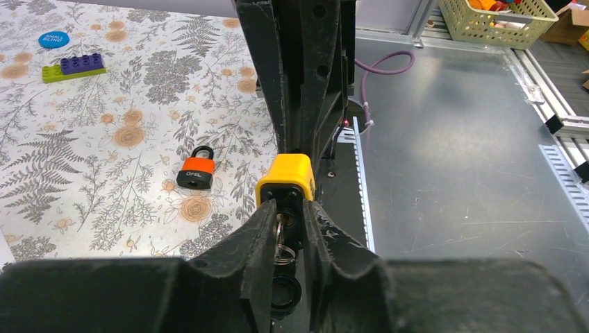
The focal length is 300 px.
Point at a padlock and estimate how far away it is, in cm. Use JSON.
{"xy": [195, 176], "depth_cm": 40.4}
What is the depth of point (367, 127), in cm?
52.1
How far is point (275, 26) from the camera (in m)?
0.17
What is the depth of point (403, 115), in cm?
54.9
